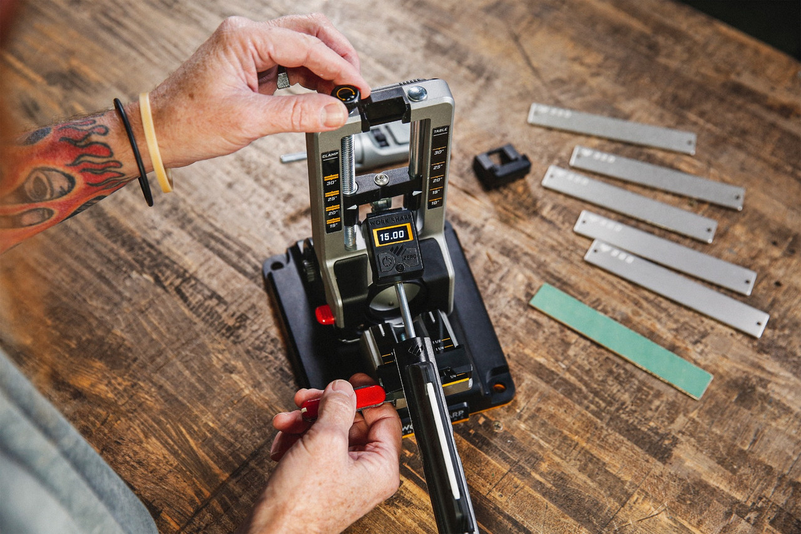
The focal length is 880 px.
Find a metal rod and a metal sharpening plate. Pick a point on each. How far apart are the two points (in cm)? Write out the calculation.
Metal rod: pixel (348, 183), depth ≈ 45.6 cm
Metal sharpening plate: pixel (677, 288), depth ≈ 56.0 cm
Offset across the image ≈ 21.1 cm
Depth offset = 56.0 − 45.6 = 10.4 cm
Straight-line distance = √(offset across the image² + depth offset²) = √(21.1² + 10.4²) = 23.5 cm
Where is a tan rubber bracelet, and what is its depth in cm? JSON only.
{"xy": [154, 144], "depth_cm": 45.3}
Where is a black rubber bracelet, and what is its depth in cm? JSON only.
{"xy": [135, 153], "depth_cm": 45.6}
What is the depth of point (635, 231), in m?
0.583
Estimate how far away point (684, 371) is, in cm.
52.8
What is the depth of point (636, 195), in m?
0.599
